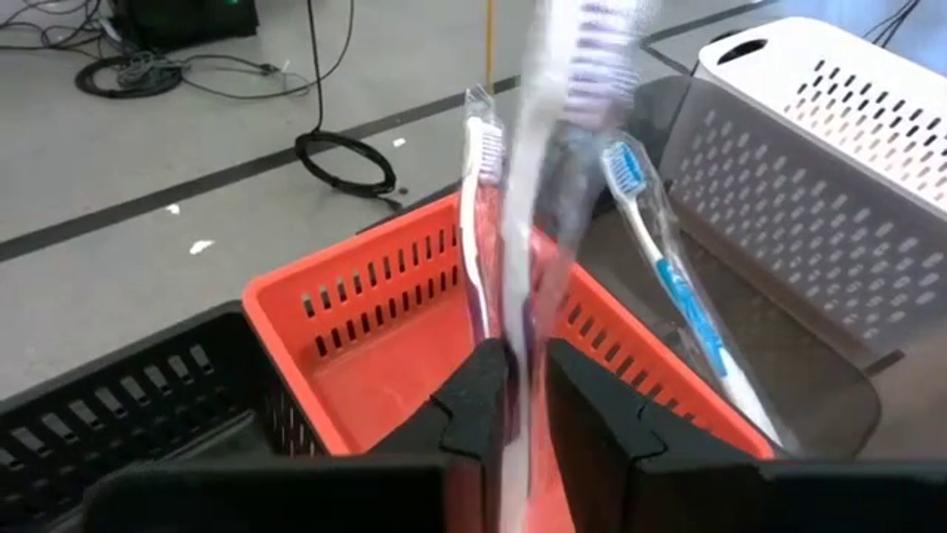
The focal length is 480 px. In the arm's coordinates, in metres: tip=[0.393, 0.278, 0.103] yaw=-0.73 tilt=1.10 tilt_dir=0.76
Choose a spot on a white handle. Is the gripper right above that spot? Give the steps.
White handle: at (517, 245)
Spot straight below the gripper: (521, 355)
Error right in the image ≈ -0.003 m
Error up in the image ≈ 0.017 m
Image right, in the arm's axes = (cos(yaw), sin(yaw)) = (cos(-0.73), sin(-0.73)) = (0.745, -0.667)
Image up, in the arm's axes = (-sin(yaw), cos(yaw)) = (0.667, 0.745)
Move = error right * image right + error up * image up = -0.003 * (0.745, -0.667) + 0.017 * (0.667, 0.745) = (0.009, 0.015) m
New position = tip + move = (0.393, 0.278) + (0.009, 0.015) = (0.402, 0.293) m
Distance to move = sqrt(0.009^2 + 0.015^2) = 0.017 m
Lined up (within 0.02 m)? 0.017 < 0.02, so yes
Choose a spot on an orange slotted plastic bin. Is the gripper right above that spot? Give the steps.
Orange slotted plastic bin: at (383, 302)
Spot straight below the gripper: (521, 355)
Error right in the image ≈ -0.039 m
Error up in the image ≈ 0.071 m
Image right, in the arm's axes = (cos(yaw), sin(yaw)) = (cos(-0.73), sin(-0.73)) = (0.745, -0.667)
Image up, in the arm's axes = (-sin(yaw), cos(yaw)) = (0.667, 0.745)
Move = error right * image right + error up * image up = -0.039 * (0.745, -0.667) + 0.071 * (0.667, 0.745) = (0.018, 0.079) m
New position = tip + move = (0.393, 0.278) + (0.018, 0.079) = (0.411, 0.357) m
Distance to move = sqrt(0.018^2 + 0.079^2) = 0.081 m
Lined up (within 0.02 m)? 0.081 >= 0.02, so no
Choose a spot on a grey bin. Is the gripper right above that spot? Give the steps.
Grey bin: at (770, 341)
Spot straight below the gripper: (521, 355)
Error right in the image ≈ 0.163 m
Error up in the image ≈ 0.084 m
Image right, in the arm's axes = (cos(yaw), sin(yaw)) = (cos(-0.73), sin(-0.73)) = (0.745, -0.667)
Image up, in the arm's axes = (-sin(yaw), cos(yaw)) = (0.667, 0.745)
Move = error right * image right + error up * image up = 0.163 * (0.745, -0.667) + 0.084 * (0.667, 0.745) = (0.177, -0.046) m
New position = tip + move = (0.393, 0.278) + (0.177, -0.046) = (0.570, 0.232) m
Distance to move = sqrt(0.177^2 + (-0.046)^2) = 0.183 m
Lined up (within 0.02 m)? 0.183 >= 0.02, so no
